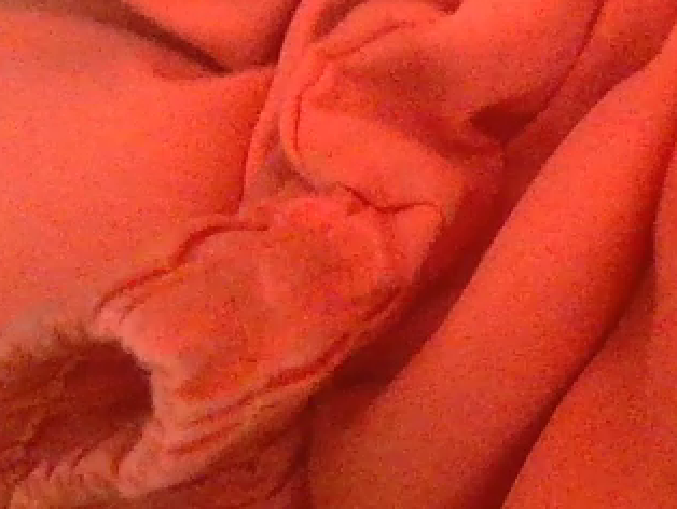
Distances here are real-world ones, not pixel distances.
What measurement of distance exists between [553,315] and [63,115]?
0.063 metres

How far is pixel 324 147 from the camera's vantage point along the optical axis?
8.8 centimetres

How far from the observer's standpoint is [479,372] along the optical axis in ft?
0.268

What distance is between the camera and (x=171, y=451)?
3.19 inches

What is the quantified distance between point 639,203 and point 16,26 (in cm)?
8.3

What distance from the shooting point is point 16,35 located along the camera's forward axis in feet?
0.374

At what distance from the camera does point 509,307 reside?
81mm

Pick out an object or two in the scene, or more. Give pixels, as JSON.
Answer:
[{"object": "orange shorts", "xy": [512, 180]}]

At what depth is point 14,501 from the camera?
9.1 cm

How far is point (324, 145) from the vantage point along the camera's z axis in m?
0.088

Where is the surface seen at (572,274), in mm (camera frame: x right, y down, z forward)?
(23, 2, 80)

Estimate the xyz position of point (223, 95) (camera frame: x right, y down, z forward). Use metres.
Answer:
(-0.014, -0.019, 0.106)

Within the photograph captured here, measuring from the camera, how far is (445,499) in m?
0.085
